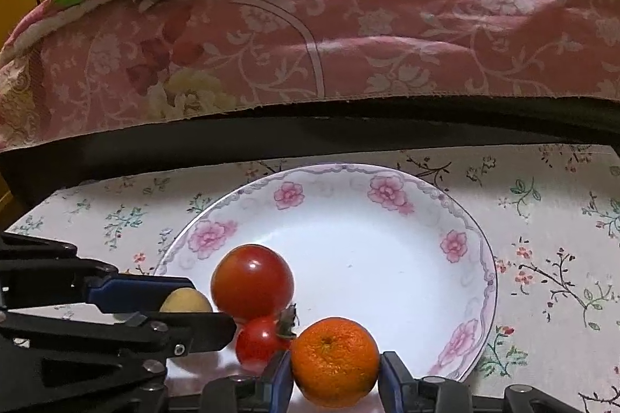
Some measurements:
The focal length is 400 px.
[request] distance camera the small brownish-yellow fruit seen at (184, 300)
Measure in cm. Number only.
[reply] 17.4
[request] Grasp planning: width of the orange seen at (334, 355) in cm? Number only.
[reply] 3.0
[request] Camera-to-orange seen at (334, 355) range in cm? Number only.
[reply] 13.1
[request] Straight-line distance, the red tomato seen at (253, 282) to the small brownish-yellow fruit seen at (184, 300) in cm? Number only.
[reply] 3.4
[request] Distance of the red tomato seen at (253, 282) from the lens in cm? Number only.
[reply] 18.8
